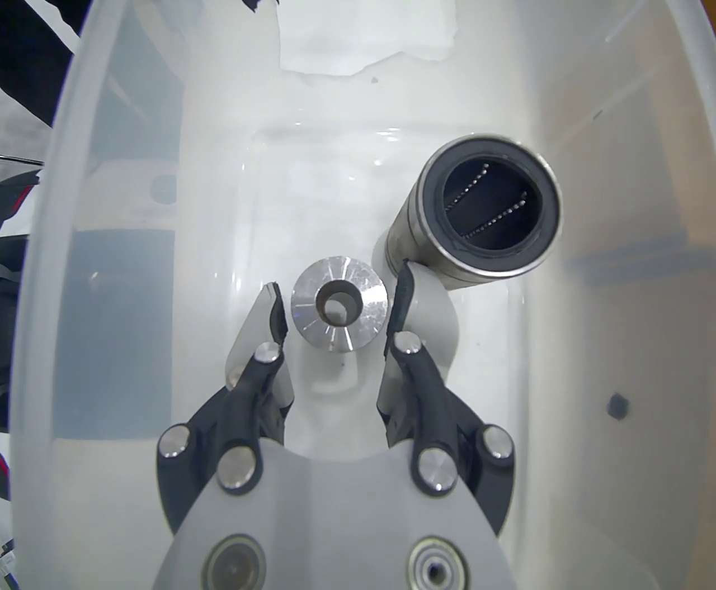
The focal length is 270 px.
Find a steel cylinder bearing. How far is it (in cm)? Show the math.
Pixel: (414, 228)
Endpoints: (413, 186), (544, 259)
Size in the image = √((544 − 413)² + (259 − 186)²) = 150 px
Actual size ≈ 5.0 cm
Distance from the camera = focal length × actual size ÷ size in the image = 270 × 5.0 ÷ 150 = 9.0 cm
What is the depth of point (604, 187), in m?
0.11
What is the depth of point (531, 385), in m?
0.14
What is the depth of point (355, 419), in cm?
14.8
